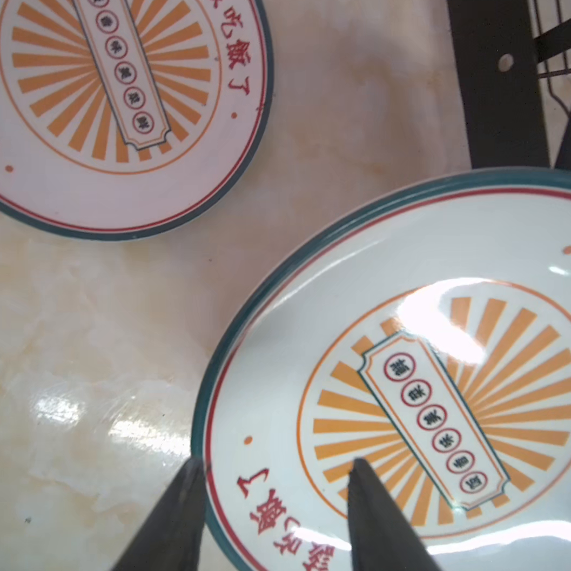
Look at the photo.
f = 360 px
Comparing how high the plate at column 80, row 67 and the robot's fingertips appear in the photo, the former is higher.
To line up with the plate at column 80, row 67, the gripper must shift left.
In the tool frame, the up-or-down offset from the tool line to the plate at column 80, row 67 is 9.2 cm up.
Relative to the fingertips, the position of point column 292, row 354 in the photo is higher.
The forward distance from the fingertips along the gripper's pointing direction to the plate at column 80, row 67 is 15.5 cm.
